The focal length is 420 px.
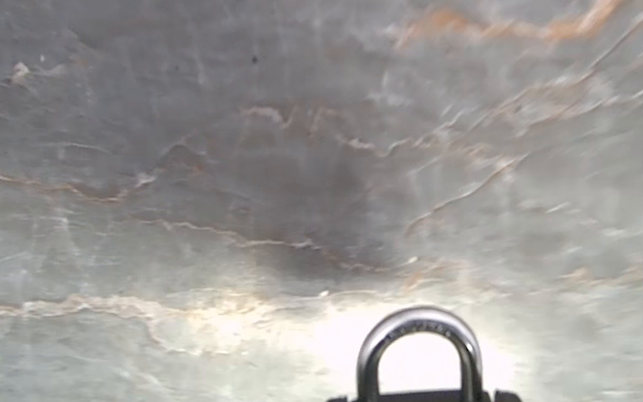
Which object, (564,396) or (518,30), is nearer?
(518,30)

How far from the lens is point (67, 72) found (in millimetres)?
146

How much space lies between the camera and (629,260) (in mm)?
150

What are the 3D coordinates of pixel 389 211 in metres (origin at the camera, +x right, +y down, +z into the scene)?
(0.026, 0.003, 0.150)

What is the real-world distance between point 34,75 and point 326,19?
0.292ft

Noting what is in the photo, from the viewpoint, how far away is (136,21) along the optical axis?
0.143 meters

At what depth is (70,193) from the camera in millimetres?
151

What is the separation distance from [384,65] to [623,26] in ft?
0.310

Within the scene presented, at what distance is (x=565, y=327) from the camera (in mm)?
155

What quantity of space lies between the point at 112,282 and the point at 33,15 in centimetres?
7.9

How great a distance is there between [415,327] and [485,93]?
0.090m

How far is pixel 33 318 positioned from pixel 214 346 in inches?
2.17

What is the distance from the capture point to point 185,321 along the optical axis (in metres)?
0.157

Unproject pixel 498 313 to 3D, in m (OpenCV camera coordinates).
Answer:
(0.071, 0.042, 0.155)

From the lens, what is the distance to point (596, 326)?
0.155 m

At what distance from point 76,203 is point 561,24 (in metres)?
0.175

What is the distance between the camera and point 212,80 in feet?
0.475

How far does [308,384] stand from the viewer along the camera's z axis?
160mm

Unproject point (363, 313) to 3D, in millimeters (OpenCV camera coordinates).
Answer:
(17, 39, 156)
